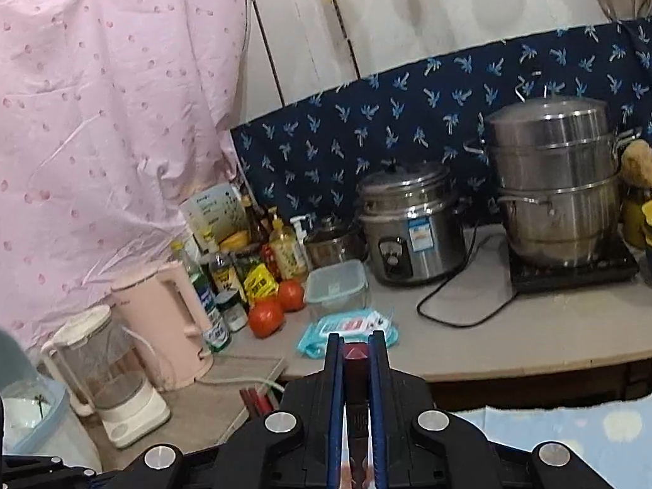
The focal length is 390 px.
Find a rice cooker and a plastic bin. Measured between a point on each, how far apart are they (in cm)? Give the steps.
Rice cooker: at (409, 208), depth ≈ 85.9 cm
Plastic bin: at (339, 287), depth ≈ 88.0 cm
Offset in the image plane ≈ 23.6 cm
Depth offset = 88.0 - 85.9 = 2.1 cm
Total distance = √(offset in the image plane² + depth offset²) = √(23.6² + 2.1²) = 23.7 cm
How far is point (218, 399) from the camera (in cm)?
64.7
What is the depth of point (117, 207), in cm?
81.1
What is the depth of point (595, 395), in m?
0.648
